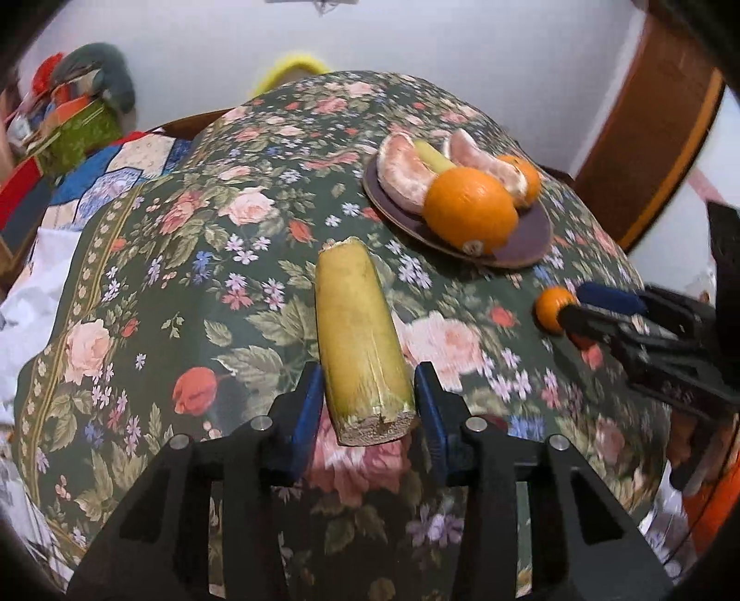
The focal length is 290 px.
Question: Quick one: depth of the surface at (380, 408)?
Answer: It's about 4.0 inches away.

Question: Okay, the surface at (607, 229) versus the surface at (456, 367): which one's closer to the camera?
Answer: The surface at (456, 367), it seems.

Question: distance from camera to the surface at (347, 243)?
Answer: I'd estimate 6.2 inches.

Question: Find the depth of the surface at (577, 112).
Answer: That's 51.4 inches.

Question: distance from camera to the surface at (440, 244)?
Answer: That's 7.8 inches.

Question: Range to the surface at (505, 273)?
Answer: It's roughly 8.3 inches from the lens.

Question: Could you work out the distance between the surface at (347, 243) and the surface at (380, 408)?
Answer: It's about 3.7 inches.

